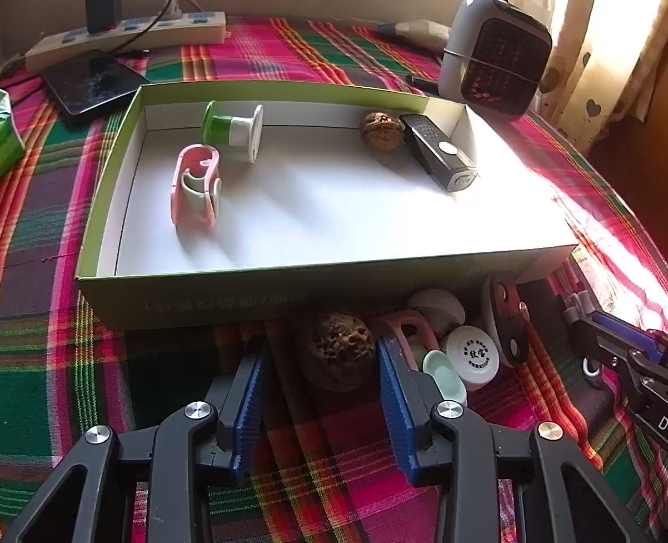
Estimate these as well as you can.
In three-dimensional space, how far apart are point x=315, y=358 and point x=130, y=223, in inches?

Roughly 4.4 in

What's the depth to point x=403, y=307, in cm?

Roughly 15.3 cm

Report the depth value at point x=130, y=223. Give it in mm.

Roughly 145 mm

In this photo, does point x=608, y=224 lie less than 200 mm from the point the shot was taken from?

No

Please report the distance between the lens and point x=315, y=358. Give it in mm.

Roughly 115 mm

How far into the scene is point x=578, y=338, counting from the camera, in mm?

Roughly 162 mm

